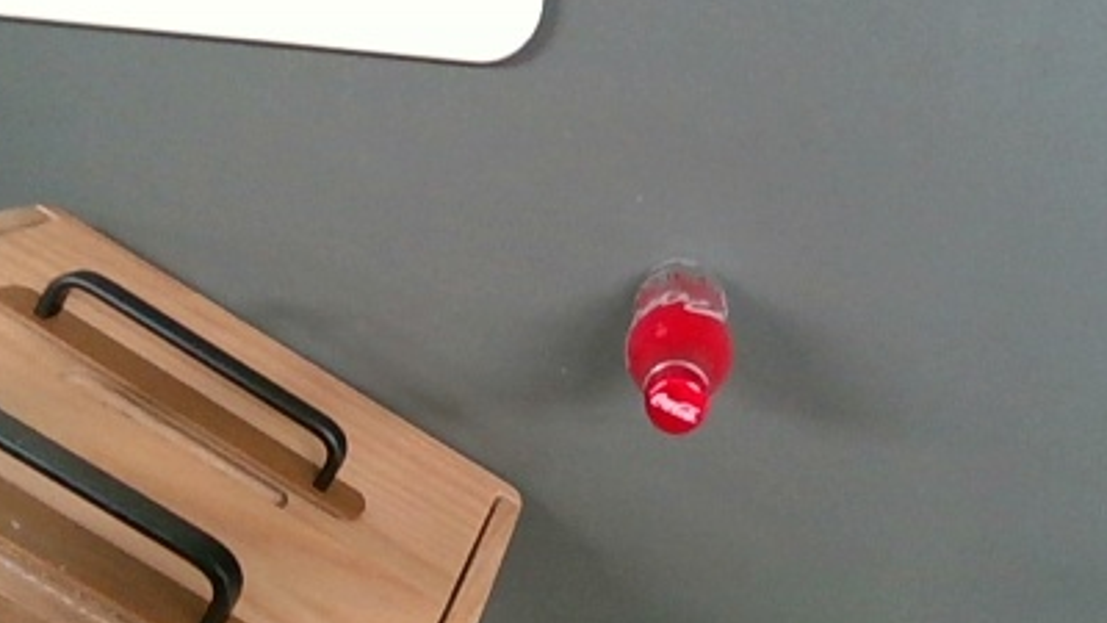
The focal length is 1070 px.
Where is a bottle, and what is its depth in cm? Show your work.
Pixel: (679, 339)
Opposite edges: (626, 347), (732, 347)
Apparent size = 732 − 626 = 106 px
True size ≈ 5.2 cm
Distance = focal length × true size ÷ apparent size = 1070 × 5.2 ÷ 106 = 52.5 cm
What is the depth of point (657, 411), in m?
0.456
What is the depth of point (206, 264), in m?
0.644
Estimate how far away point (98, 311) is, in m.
0.551
